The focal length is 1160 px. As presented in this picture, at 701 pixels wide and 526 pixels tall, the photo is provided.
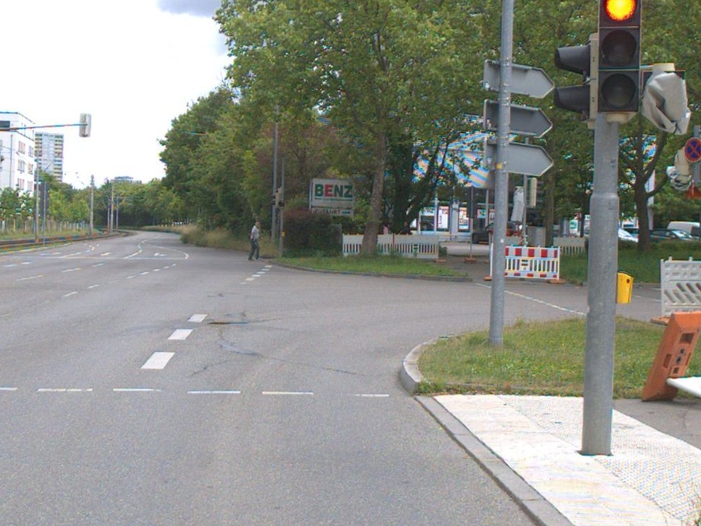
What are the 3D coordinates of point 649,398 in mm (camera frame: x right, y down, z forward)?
(2765, 1190, 11004)

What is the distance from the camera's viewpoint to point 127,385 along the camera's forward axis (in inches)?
439

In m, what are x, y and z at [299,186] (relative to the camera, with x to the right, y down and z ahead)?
(-2.57, -3.62, 57.77)

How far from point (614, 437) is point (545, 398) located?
198 cm

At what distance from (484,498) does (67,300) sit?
56.8 feet

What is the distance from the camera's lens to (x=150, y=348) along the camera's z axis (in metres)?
14.4

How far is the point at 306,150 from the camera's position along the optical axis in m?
59.5

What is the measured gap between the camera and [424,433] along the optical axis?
907 centimetres

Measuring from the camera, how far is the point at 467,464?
794cm

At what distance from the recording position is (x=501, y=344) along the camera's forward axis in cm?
1412

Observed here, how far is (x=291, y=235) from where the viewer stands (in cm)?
5341

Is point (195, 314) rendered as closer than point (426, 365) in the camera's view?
No

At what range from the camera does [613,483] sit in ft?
23.6

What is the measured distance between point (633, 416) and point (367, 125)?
37433 mm

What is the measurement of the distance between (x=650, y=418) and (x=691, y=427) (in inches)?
20.0

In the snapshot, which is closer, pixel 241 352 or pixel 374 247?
pixel 241 352

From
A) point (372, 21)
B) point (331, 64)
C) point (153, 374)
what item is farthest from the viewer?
point (331, 64)

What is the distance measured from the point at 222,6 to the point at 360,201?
29.3ft

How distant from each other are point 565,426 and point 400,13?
106 ft

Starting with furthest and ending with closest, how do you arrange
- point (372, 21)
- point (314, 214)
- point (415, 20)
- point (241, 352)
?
point (314, 214) > point (372, 21) > point (415, 20) > point (241, 352)

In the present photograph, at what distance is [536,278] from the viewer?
38.0m

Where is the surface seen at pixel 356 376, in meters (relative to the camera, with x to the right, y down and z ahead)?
(0.06, 1.15, 12.46)

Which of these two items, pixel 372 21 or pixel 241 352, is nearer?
pixel 241 352
